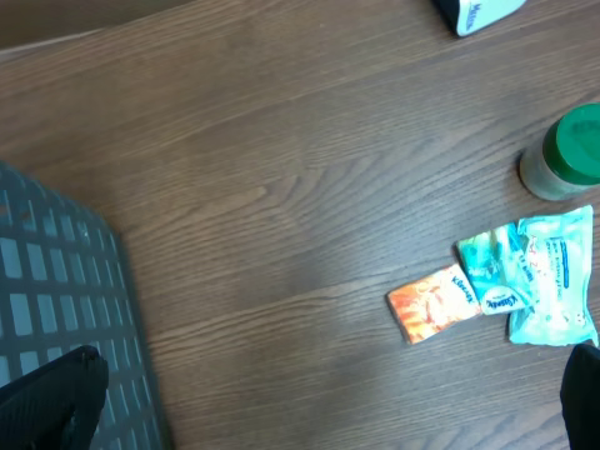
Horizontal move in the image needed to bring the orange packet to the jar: right.
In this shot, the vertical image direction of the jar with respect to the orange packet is up.
